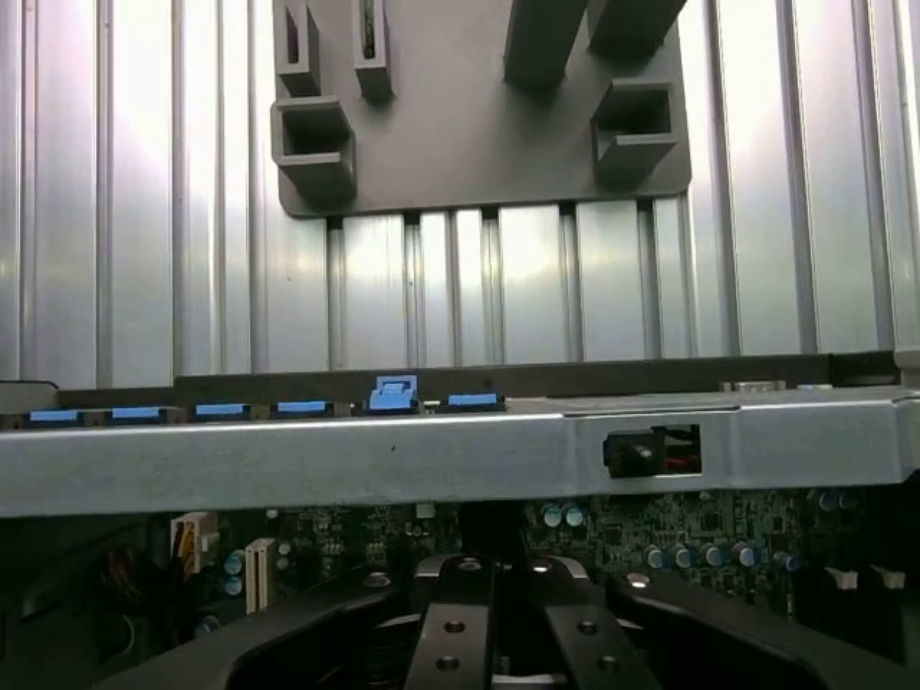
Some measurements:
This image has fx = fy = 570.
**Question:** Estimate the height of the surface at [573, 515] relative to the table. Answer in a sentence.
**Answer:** It's 2.5 cm up.

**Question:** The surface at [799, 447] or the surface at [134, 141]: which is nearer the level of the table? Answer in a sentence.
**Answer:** It's the surface at [134, 141].

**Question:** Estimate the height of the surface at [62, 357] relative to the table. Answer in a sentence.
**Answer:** Its height is 0.0 cm.

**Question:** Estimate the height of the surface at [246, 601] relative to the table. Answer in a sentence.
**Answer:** It's 2.3 cm up.

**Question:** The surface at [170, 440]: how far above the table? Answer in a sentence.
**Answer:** It's 16.9 cm up.

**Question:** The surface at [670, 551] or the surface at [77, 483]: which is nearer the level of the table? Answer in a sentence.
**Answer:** It's the surface at [670, 551].

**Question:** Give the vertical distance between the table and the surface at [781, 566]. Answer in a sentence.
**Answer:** It's 1.9 cm up.

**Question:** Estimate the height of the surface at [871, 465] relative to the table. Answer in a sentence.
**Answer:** It's 16.8 cm up.

